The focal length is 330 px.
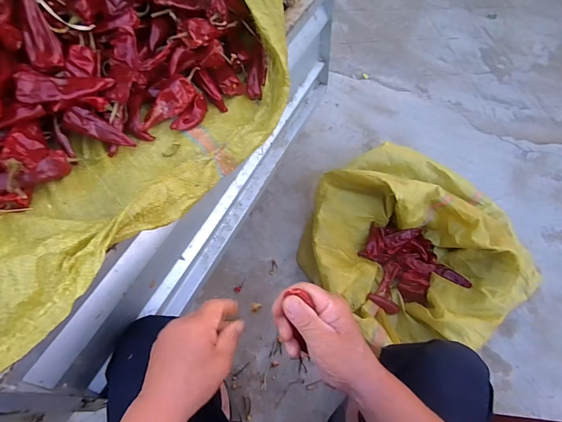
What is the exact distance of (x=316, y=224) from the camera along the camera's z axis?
960 mm

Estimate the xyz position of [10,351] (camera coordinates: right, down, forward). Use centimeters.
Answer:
(-26.8, 13.9, 32.8)

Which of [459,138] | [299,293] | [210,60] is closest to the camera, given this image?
[299,293]

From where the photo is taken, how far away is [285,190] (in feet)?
3.783

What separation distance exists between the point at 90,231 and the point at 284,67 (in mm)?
340

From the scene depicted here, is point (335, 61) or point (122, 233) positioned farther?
point (335, 61)

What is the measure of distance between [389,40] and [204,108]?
135.9 cm

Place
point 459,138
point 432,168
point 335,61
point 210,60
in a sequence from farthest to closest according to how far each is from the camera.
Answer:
1. point 335,61
2. point 459,138
3. point 432,168
4. point 210,60

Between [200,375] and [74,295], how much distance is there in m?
0.158

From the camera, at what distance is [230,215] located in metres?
0.735

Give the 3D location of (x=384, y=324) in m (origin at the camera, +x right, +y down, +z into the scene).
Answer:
(0.276, 0.302, 0.883)

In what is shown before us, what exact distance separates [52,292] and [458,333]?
860 millimetres

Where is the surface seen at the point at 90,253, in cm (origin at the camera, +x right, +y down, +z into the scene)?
(-20.4, 4.5, 35.5)

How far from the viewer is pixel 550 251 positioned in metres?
1.079

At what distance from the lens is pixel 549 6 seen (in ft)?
5.172

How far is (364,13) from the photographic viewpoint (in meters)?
1.584

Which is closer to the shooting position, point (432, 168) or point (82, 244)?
point (82, 244)

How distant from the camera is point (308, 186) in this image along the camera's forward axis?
1166mm

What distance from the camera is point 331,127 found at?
1.291 meters

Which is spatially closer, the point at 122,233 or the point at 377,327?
the point at 122,233

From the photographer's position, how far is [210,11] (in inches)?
18.04

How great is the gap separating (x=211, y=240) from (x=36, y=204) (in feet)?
1.116

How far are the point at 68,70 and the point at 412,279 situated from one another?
0.941 meters
